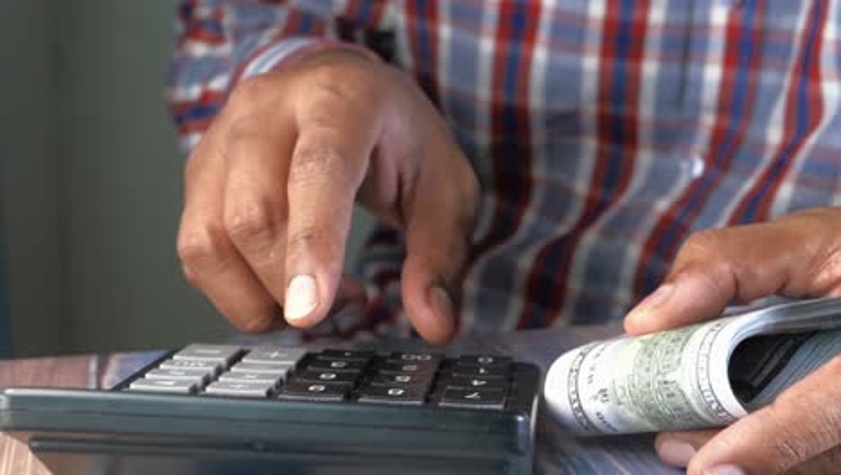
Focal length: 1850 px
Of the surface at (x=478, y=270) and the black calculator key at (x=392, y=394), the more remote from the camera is the surface at (x=478, y=270).
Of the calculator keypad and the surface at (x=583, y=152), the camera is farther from the surface at (x=583, y=152).
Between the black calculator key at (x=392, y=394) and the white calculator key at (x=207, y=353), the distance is 0.080 metres.
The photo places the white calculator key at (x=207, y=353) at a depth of 0.549 metres.
